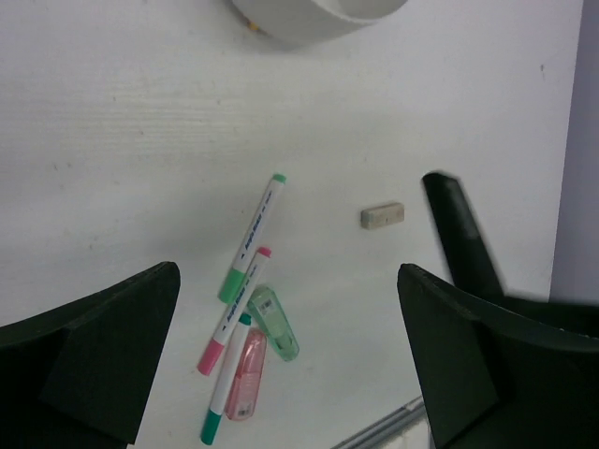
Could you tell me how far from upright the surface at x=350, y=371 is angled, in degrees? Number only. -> 90
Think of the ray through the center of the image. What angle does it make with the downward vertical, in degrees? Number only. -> 33
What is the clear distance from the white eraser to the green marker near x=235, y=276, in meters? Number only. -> 0.100
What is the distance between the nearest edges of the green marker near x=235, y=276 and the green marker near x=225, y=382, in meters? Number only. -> 0.021
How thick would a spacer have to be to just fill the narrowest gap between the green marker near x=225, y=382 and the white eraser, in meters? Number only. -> 0.151
